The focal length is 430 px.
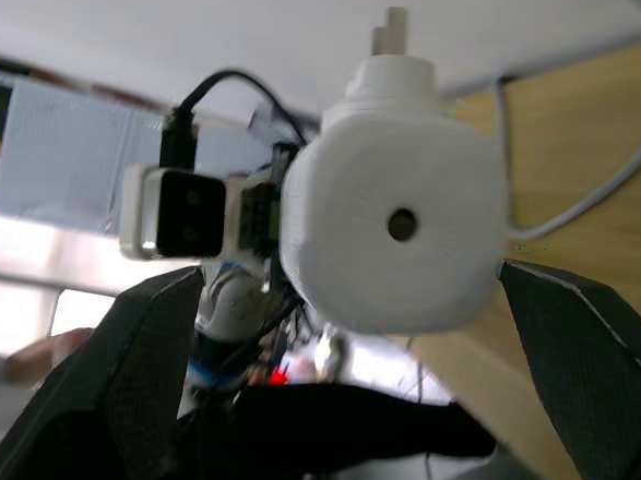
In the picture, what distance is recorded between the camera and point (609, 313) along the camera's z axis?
6.9 centimetres

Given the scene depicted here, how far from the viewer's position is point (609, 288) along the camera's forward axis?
2.96 inches

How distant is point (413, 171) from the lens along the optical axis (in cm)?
10.0

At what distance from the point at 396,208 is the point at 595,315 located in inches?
1.80

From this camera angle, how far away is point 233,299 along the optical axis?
14.18 inches

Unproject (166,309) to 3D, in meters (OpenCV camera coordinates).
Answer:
(-0.029, 0.013, 0.080)

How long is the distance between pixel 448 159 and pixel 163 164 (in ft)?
0.534

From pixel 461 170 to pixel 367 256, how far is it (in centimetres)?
3.0

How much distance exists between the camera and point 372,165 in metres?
0.098

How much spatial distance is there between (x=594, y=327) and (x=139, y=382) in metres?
0.074

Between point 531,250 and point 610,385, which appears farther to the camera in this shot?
point 531,250

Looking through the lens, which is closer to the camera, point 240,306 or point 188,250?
point 188,250

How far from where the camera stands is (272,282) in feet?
0.777

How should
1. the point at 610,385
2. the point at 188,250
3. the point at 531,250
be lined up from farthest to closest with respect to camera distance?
the point at 531,250
the point at 188,250
the point at 610,385

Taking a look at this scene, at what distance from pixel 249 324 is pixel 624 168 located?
30.5cm

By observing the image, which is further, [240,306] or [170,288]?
[240,306]

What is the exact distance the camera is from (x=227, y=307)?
362 millimetres

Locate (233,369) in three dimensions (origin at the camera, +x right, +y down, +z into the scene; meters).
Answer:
(-0.081, 0.119, 0.395)

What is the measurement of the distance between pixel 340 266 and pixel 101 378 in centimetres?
5.8

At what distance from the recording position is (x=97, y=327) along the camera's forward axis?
6.9cm

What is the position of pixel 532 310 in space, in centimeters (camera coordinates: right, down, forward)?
(4.4, 1.5, 8.9)

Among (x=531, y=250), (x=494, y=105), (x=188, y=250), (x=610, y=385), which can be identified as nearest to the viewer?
(x=610, y=385)

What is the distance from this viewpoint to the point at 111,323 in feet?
0.230
